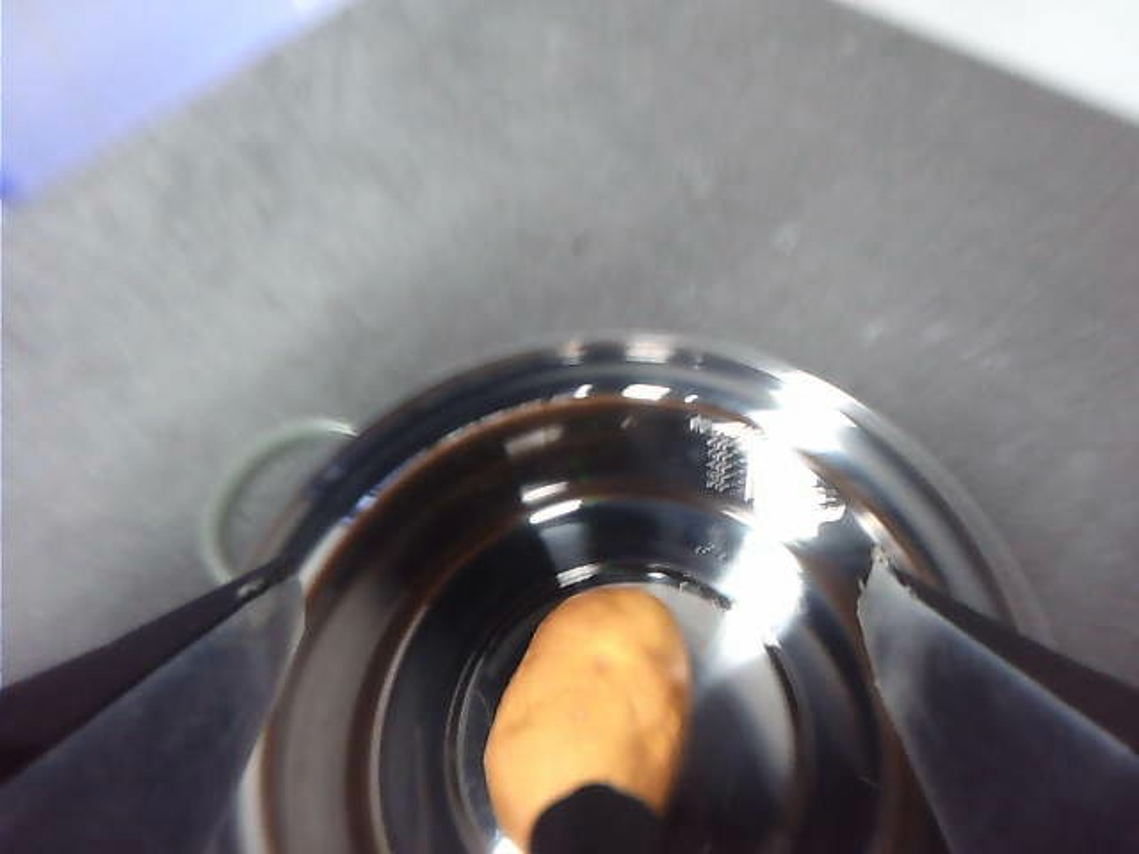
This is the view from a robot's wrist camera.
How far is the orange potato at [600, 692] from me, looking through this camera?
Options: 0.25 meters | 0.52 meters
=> 0.25 meters
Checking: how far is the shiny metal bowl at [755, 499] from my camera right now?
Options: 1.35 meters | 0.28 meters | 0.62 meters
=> 0.28 meters
